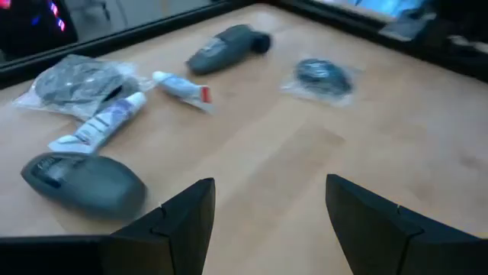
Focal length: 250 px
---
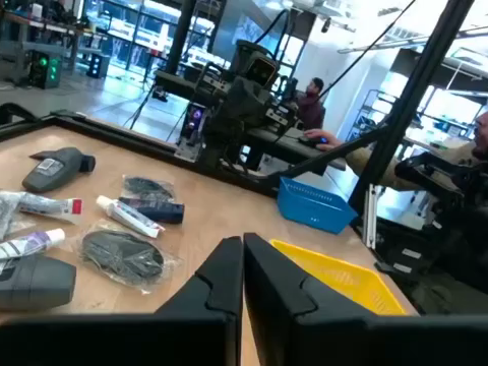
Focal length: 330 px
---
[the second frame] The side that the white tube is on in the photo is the left.
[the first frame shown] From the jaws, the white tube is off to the left as seen in the photo.
